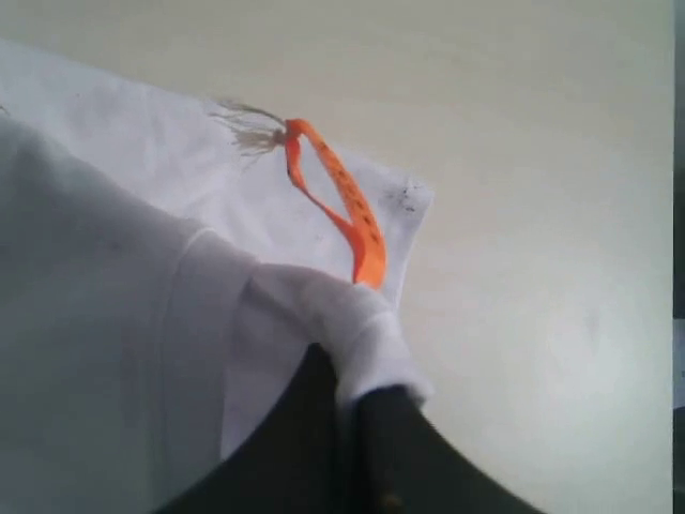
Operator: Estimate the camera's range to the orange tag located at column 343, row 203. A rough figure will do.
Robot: 34 centimeters
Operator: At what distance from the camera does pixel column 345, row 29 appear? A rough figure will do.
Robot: 35 centimeters
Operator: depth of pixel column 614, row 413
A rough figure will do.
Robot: 42 centimeters
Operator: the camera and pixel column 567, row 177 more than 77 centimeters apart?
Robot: no
